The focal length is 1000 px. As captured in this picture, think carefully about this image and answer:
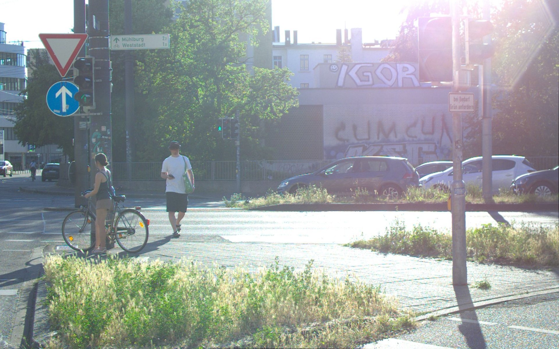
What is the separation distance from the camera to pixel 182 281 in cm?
935

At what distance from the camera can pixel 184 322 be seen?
7.92 metres

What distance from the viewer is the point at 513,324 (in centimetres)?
931

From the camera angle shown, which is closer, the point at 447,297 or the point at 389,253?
the point at 447,297

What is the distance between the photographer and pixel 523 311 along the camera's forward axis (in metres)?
10.0

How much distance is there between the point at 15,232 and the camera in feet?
66.2

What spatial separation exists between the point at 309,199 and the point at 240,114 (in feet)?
62.7

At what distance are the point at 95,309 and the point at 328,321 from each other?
6.56 ft

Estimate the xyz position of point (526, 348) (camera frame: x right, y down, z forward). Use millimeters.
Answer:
(2010, 1426, 8051)

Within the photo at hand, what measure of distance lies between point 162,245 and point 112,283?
24.6 ft

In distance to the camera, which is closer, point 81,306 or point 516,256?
point 81,306

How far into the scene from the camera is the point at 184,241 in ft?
59.6

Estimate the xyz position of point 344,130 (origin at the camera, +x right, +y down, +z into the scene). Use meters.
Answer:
(3.51, -2.13, 52.36)

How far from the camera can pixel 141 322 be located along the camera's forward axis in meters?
7.46

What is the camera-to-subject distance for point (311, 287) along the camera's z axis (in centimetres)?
994

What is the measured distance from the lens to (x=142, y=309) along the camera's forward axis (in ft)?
26.2

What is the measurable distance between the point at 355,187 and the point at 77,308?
2051cm

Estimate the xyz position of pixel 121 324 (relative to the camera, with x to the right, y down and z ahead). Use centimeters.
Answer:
(-124, 121, 792)

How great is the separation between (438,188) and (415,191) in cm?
170

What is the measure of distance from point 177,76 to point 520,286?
33763 mm

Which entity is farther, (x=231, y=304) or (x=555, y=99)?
(x=555, y=99)

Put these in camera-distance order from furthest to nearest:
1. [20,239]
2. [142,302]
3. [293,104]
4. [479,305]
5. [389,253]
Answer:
[293,104], [20,239], [389,253], [479,305], [142,302]

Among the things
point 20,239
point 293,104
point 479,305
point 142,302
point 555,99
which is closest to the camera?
point 142,302
